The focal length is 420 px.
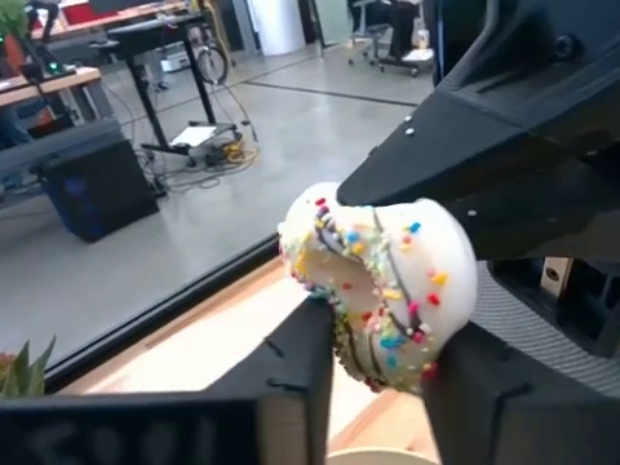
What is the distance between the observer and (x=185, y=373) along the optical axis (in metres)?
0.419

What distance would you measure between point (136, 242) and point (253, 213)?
0.627 m

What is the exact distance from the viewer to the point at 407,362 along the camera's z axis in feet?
0.271

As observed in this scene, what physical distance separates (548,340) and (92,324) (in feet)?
5.739

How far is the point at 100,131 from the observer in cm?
230.5

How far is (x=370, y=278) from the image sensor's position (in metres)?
0.090

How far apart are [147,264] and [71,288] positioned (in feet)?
1.097

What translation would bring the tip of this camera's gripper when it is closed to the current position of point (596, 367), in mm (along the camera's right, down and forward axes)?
(237, 100, 243)

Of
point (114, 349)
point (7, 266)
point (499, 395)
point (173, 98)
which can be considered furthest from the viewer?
point (173, 98)

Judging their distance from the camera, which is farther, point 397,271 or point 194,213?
point 194,213

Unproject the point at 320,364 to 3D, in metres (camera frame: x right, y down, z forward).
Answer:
(0.002, 0.022, 0.070)

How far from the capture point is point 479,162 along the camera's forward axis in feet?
0.290

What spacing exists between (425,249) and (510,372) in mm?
26

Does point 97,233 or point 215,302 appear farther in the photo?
point 97,233

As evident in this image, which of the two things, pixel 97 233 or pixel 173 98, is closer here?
pixel 97 233

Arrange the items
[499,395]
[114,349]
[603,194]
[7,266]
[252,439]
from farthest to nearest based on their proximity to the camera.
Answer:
[7,266], [114,349], [603,194], [499,395], [252,439]

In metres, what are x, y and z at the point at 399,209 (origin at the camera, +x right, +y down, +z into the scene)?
(0.018, -0.005, 0.085)

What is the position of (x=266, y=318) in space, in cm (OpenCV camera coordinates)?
(-4.8, 9.6, 47.1)

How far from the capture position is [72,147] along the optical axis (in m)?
2.208

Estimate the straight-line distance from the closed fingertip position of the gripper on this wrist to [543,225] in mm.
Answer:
47

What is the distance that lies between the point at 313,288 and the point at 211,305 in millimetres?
425

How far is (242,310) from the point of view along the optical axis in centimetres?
48.9

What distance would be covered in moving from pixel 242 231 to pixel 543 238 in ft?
7.046

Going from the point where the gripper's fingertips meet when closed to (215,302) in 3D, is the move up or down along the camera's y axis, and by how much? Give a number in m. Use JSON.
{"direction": "down", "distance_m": 0.063}

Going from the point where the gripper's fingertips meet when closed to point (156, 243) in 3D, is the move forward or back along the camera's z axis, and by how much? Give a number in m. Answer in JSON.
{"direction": "forward", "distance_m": 2.103}

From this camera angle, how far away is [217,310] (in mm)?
495

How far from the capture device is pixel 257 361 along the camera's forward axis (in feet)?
0.224
